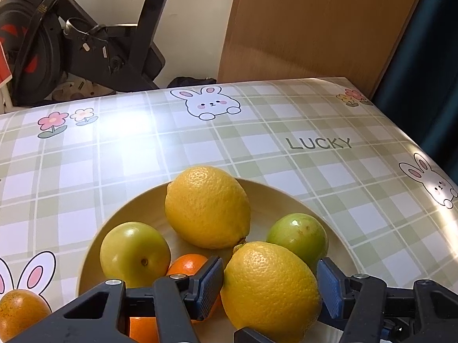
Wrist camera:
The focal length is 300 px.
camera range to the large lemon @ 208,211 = 182 millimetres.
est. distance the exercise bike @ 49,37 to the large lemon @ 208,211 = 1001 millimetres.
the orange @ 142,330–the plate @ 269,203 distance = 140 millimetres.
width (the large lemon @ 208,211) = 57 millimetres.
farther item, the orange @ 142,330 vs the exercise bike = The exercise bike.
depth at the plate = 238 millimetres.
